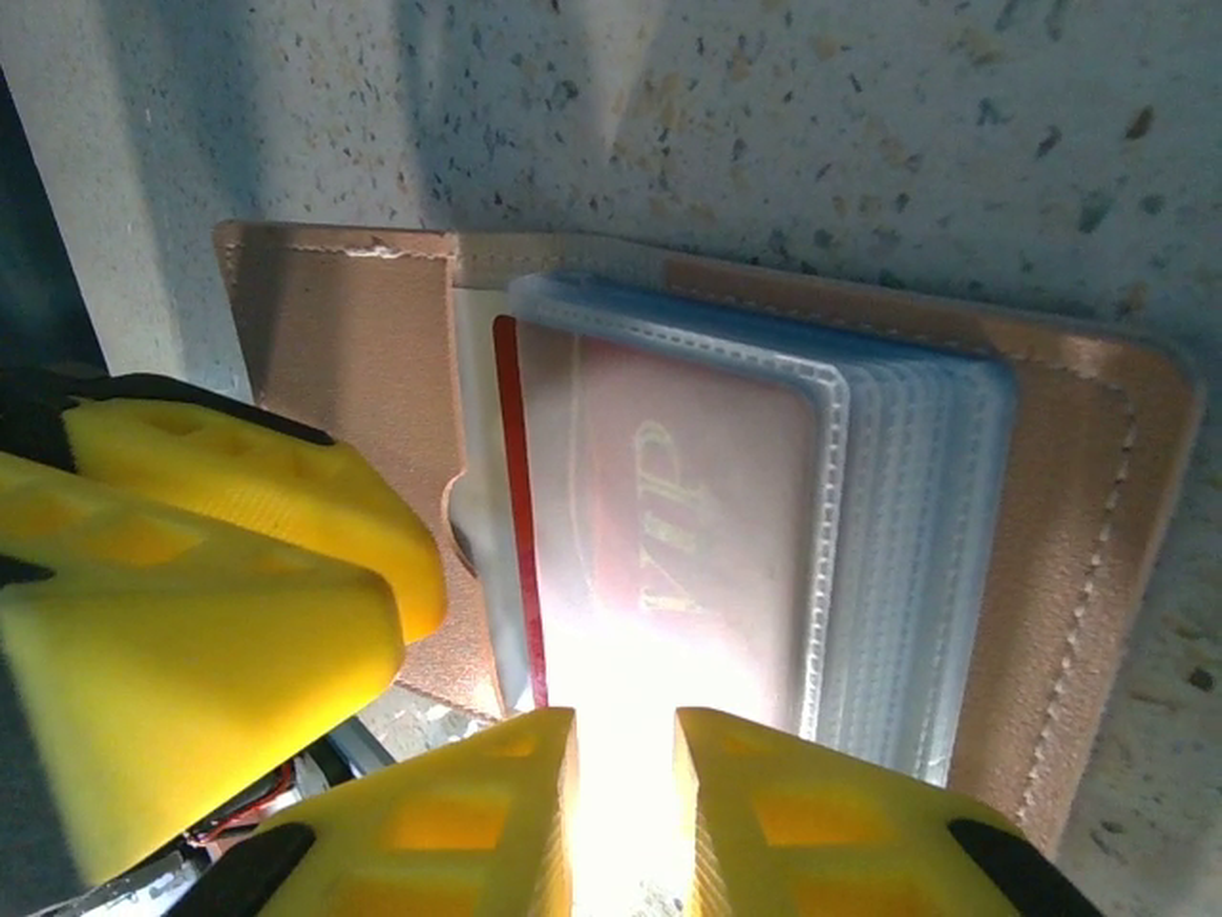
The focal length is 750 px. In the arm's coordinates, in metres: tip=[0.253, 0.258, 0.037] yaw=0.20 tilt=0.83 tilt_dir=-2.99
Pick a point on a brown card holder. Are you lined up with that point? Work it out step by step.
Brown card holder: pixel (340, 310)
Where the gripper would land, going straight down: (686, 701)
Gap right in the picture ≈ -0.107 m
Gap up in the picture ≈ 0.036 m
Picture right, in the arm's axes = (cos(yaw), sin(yaw)) = (cos(0.20), sin(0.20)) = (0.980, 0.199)
Picture up, in the arm's axes = (-sin(yaw), cos(yaw)) = (-0.199, 0.980)
Move = gap right * picture right + gap up * picture up = -0.107 * (0.980, 0.199) + 0.036 * (-0.199, 0.980) = (-0.112, 0.014) m
New position = tip + move = (0.253, 0.258) + (-0.112, 0.014) = (0.141, 0.272) m
Distance to move = sqrt((-0.112)^2 + 0.014^2) = 0.113 m
Lined up (within 0.02 m)? 0.113 >= 0.02, so no
